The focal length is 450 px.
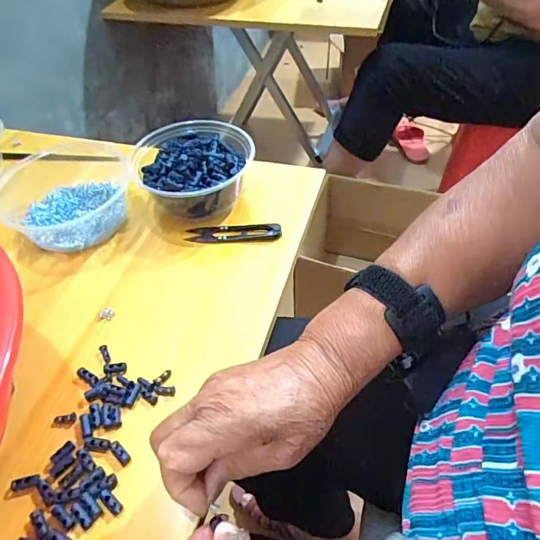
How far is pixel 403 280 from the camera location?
29.6 centimetres

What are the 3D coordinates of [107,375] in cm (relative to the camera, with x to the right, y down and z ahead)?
(-13.6, 8.8, 37.9)

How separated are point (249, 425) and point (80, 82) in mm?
917

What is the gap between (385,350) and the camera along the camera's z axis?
0.290m

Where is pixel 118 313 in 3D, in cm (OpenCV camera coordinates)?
(-14.2, 4.1, 42.8)

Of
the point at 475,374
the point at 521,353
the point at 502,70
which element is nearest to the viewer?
the point at 521,353

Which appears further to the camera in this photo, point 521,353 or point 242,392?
point 242,392

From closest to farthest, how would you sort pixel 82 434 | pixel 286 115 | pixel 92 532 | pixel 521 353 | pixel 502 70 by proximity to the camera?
1. pixel 521 353
2. pixel 92 532
3. pixel 82 434
4. pixel 502 70
5. pixel 286 115

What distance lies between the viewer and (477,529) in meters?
0.217

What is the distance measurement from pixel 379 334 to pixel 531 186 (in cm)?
13.1

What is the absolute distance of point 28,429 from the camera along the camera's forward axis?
0.356 metres

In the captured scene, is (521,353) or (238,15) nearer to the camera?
(521,353)

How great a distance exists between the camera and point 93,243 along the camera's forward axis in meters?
0.480

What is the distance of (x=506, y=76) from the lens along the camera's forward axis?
0.890 metres

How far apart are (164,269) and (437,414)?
0.284m

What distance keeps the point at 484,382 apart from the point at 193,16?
884mm

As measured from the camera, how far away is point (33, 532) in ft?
0.994

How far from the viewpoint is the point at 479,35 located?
986 millimetres

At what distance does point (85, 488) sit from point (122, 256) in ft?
0.735

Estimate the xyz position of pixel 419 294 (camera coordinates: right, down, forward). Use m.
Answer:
(0.096, 0.015, 0.292)

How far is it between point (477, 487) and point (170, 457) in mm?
162

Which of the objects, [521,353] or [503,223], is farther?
[503,223]

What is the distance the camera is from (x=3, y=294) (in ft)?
1.005
